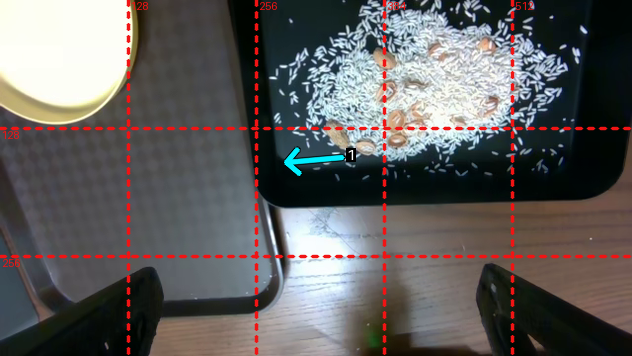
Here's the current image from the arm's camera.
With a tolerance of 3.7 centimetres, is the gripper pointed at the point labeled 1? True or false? false
